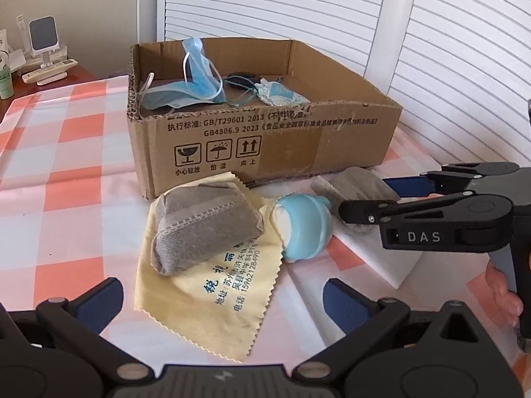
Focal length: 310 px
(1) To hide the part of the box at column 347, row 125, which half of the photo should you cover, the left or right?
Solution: right
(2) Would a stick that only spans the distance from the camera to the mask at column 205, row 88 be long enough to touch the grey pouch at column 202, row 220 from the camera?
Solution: yes
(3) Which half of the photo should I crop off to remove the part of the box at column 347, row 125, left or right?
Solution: right
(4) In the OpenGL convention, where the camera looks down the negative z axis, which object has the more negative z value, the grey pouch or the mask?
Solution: the mask
